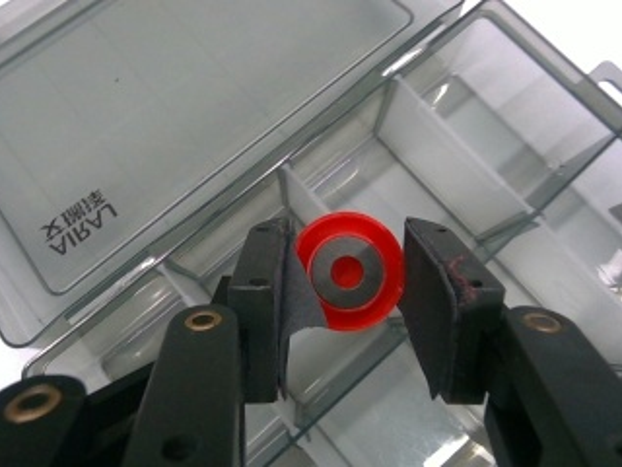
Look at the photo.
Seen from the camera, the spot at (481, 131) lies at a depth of 18 cm.
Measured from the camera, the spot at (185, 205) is 17 cm away.
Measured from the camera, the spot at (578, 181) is 18 cm away.
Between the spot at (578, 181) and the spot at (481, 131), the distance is 4 cm.
